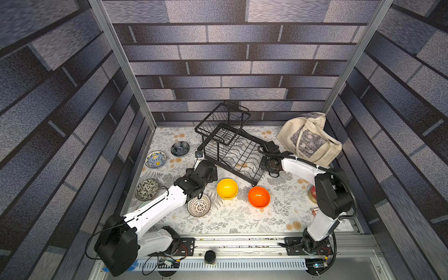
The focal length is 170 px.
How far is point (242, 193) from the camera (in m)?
0.92
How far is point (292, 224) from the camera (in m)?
0.82
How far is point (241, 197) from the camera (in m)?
0.90
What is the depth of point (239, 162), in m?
1.04
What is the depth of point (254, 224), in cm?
81.9
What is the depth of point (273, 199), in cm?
89.9
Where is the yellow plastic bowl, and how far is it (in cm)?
(227, 189), 90.4 cm
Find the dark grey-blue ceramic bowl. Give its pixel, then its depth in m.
(179, 148), 1.078 m
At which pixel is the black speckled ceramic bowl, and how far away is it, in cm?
(149, 188), 92.0 cm
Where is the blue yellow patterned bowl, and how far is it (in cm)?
(156, 159), 104.1 cm
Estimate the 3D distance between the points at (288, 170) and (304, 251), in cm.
38.9
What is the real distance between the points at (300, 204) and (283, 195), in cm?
9.2
